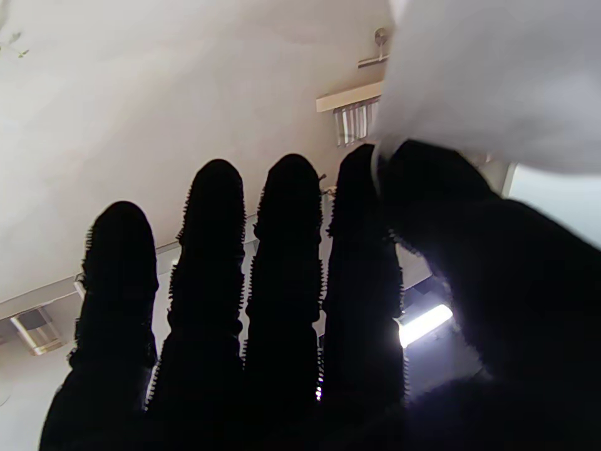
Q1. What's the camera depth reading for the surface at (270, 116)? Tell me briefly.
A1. Depth: 25.9 in.

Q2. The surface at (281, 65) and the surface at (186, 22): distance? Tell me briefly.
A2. 7.0 in or so.

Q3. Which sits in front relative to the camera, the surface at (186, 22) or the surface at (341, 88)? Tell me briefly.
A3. The closer one is the surface at (186, 22).

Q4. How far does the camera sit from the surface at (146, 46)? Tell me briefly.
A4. Roughly 20.5 in.

